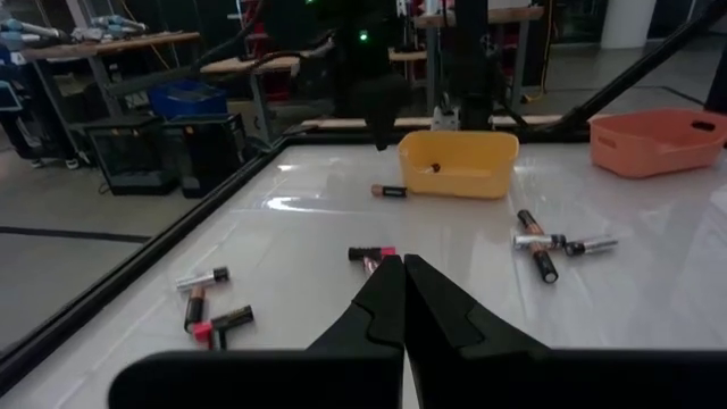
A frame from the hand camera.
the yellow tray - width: 143 mm
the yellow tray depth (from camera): 541 mm
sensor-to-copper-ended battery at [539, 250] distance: 357 mm
